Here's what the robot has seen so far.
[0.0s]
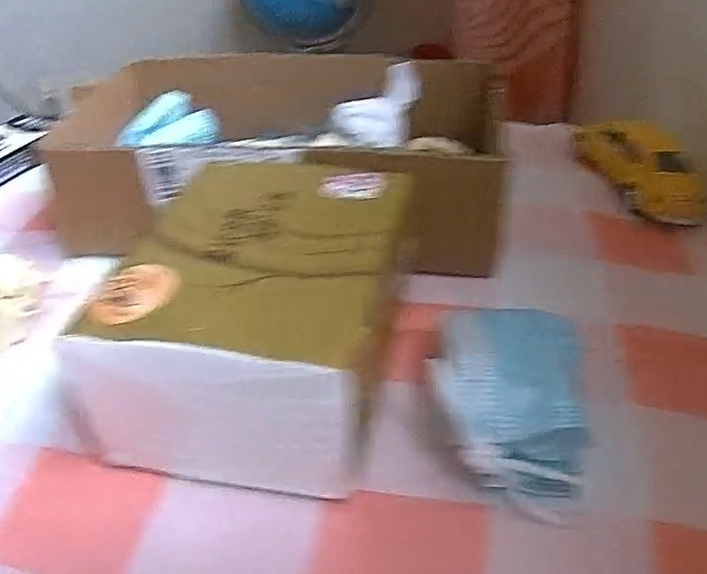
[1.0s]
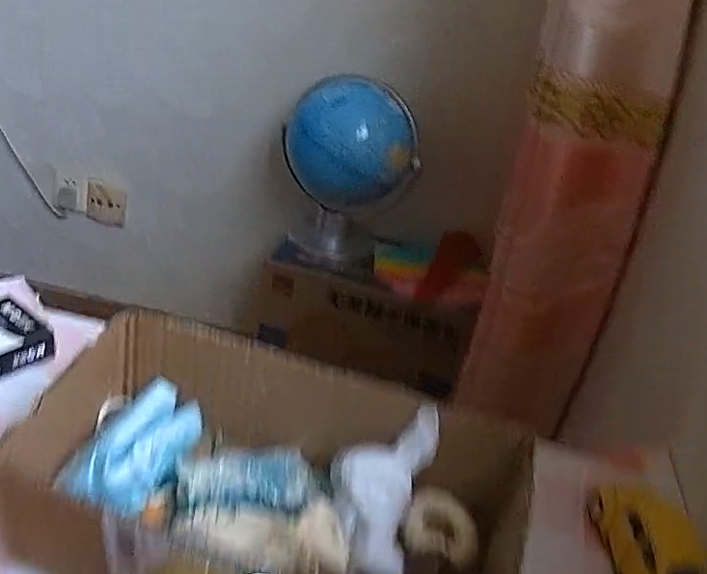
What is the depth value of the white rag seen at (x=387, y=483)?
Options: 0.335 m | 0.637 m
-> 0.335 m
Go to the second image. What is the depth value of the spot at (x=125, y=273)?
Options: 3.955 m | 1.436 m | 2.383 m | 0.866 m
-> 1.436 m
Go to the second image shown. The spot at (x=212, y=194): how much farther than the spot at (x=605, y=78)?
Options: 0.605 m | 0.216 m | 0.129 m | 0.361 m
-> 0.605 m
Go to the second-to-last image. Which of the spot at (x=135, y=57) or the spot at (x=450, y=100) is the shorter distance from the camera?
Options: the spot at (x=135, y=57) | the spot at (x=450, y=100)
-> the spot at (x=450, y=100)
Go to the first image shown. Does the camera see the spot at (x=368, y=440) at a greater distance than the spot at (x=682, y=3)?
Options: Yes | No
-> No
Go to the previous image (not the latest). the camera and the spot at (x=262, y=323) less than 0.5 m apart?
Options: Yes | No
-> Yes
